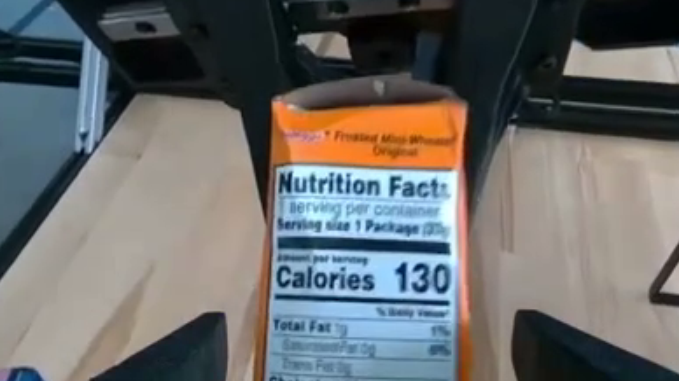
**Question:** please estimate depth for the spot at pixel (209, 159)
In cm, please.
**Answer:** Roughly 56.9 cm from the viewpoint.

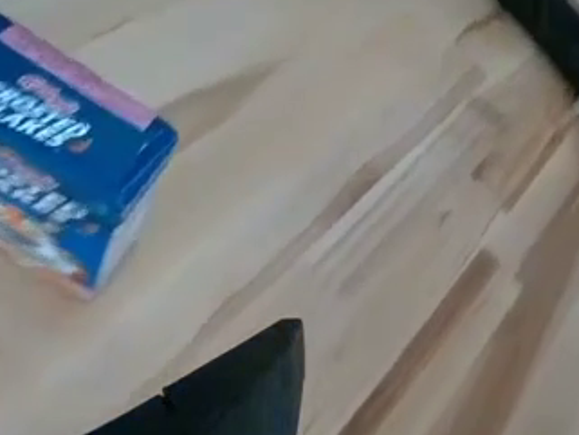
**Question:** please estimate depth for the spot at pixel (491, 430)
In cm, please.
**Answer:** Roughly 36.1 cm from the viewpoint.

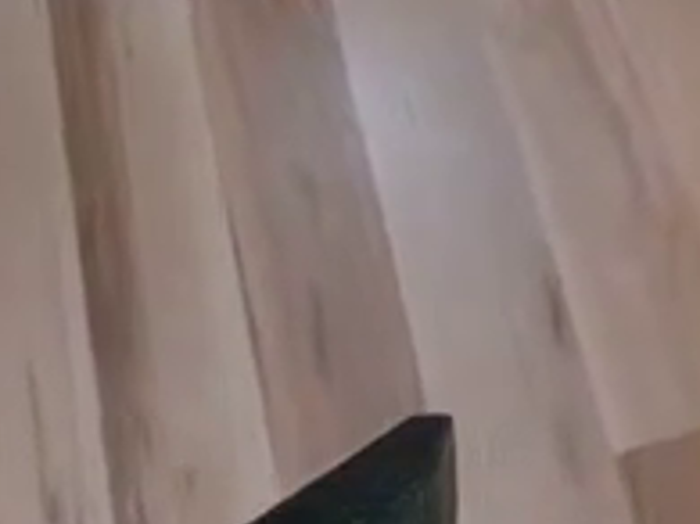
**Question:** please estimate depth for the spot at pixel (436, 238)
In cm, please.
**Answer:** Roughly 33.7 cm from the viewpoint.

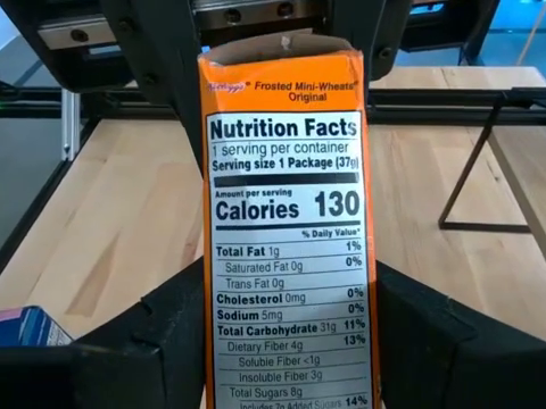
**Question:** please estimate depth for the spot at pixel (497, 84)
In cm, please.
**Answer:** Roughly 65.1 cm from the viewpoint.

